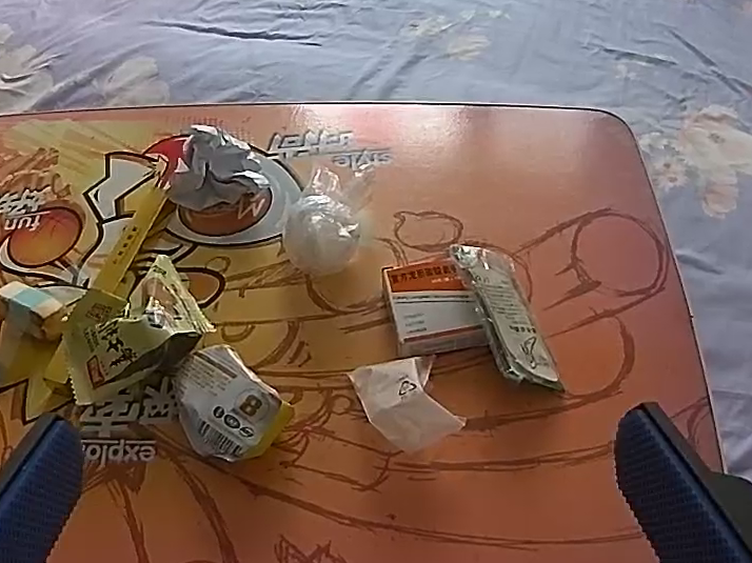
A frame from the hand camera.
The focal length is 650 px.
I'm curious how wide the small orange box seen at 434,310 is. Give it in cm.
4.4 cm
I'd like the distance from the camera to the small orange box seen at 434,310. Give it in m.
0.338 m
